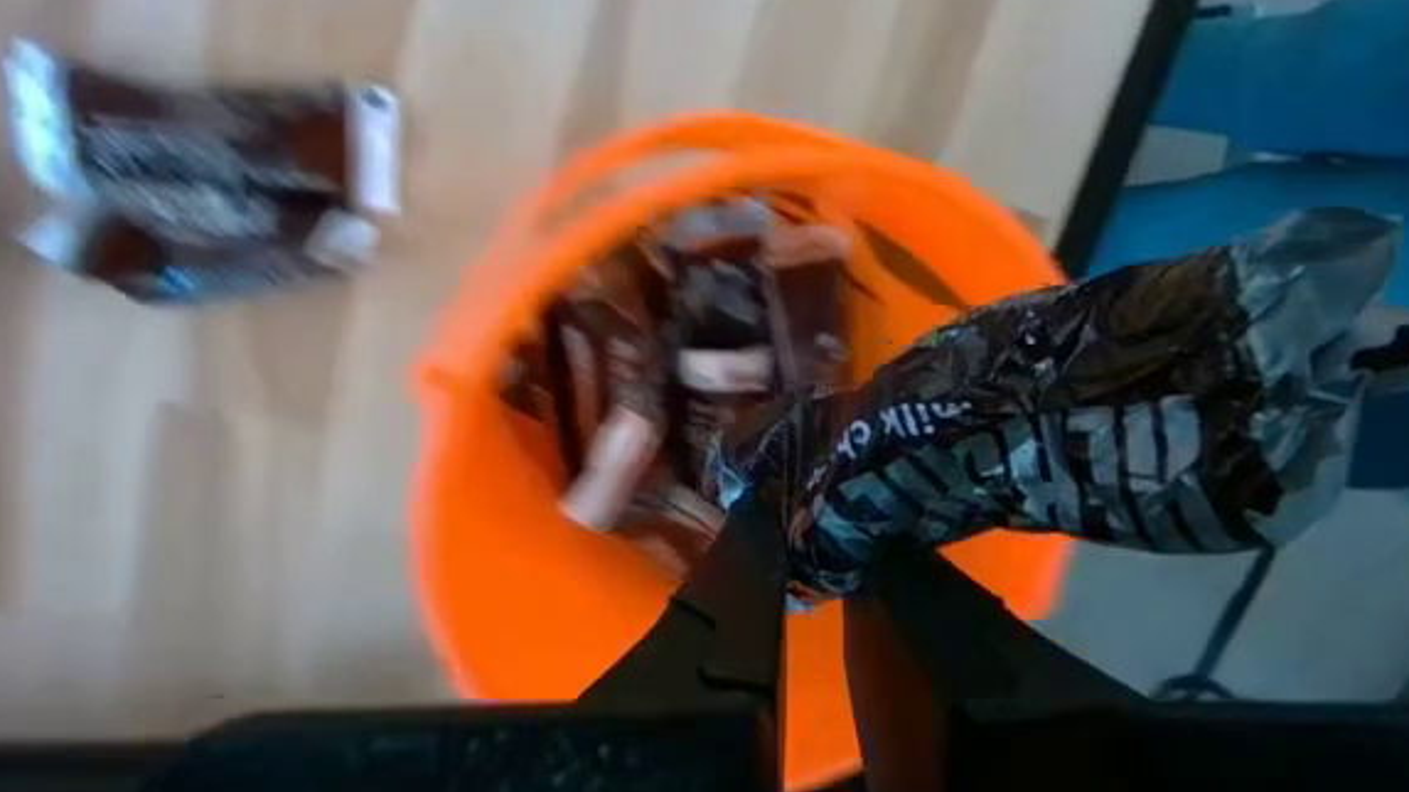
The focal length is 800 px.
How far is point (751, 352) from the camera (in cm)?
21.6
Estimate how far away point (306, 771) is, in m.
0.036
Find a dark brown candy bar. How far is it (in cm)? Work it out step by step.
Position in the image: (1102, 434)
Opposite edges: (790, 528), (1355, 359)
Size in the image = sqrt((1355 - 790)^2 + (528 - 359)^2) = 590 px
Real size ≈ 5.7 cm
Distance from the camera = focal length * real size / size in the image = 800 * 5.7 / 590 = 7.7 cm
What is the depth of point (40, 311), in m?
0.199
